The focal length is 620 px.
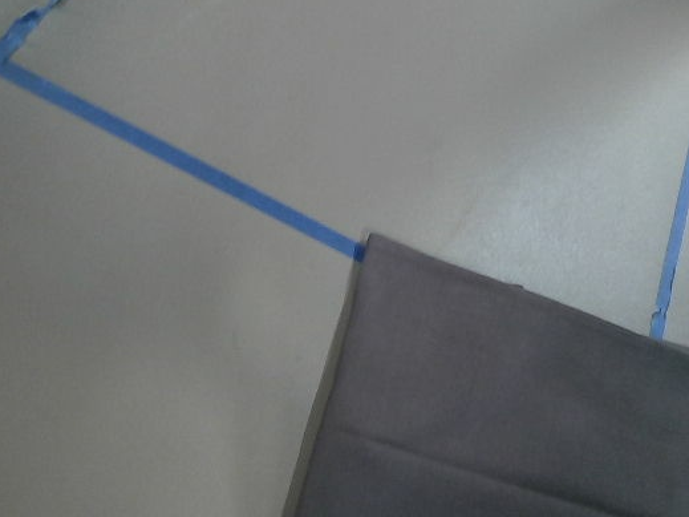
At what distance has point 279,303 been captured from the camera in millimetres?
323

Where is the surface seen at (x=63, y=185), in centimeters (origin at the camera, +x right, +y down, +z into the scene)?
(-13.9, -3.6, 31.3)

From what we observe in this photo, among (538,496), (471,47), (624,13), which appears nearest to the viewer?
(538,496)

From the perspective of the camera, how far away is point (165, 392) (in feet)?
0.97

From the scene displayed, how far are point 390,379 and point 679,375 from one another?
0.19m

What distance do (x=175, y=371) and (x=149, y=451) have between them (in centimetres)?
3.8

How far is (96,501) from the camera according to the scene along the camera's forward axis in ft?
0.90

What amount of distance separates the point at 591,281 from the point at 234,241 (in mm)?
219

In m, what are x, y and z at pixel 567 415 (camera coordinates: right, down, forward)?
(0.128, 0.090, 0.345)

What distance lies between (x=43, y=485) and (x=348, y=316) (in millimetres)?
161

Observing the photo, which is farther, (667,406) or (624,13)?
(624,13)

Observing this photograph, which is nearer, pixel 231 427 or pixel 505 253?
pixel 231 427

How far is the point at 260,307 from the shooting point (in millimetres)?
320

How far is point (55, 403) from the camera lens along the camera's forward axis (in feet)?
0.92

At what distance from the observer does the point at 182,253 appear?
1.044 ft

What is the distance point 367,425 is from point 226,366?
0.08 m

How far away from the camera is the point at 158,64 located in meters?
0.35

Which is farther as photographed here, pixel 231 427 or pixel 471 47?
pixel 471 47

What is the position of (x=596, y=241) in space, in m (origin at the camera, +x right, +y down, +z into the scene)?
(0.161, -0.011, 0.389)

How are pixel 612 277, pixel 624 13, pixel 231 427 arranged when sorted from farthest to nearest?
pixel 624 13 → pixel 612 277 → pixel 231 427

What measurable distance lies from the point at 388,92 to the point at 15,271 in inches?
8.96

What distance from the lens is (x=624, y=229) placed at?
1.305 ft

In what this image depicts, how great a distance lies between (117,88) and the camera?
1.107ft
